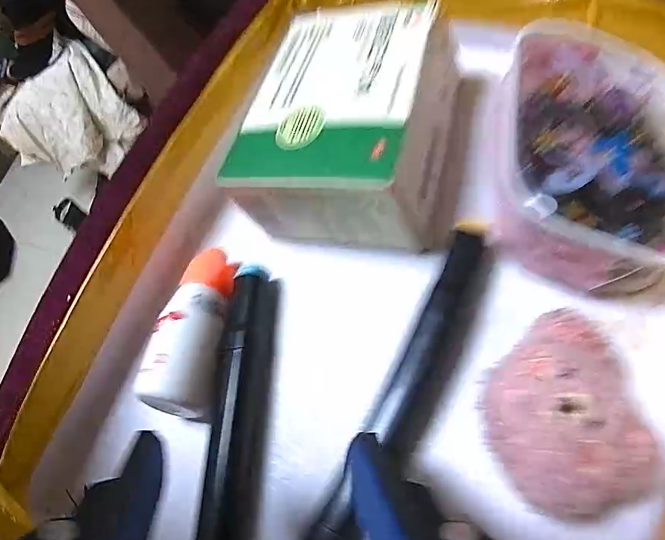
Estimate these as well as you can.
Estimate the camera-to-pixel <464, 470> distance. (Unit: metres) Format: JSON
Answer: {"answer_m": 0.12}
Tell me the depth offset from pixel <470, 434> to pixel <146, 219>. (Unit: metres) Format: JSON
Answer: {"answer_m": 0.05}
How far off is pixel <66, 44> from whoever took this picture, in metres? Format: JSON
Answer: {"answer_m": 1.22}
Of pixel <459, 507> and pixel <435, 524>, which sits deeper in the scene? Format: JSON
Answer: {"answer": "pixel <459, 507>"}
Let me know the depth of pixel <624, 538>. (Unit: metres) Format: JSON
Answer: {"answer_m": 0.09}
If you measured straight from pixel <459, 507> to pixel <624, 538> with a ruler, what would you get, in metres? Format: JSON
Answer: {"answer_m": 0.05}
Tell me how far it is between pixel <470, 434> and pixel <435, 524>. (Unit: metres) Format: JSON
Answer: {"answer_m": 0.05}
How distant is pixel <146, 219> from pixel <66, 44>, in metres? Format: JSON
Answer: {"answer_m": 1.50}
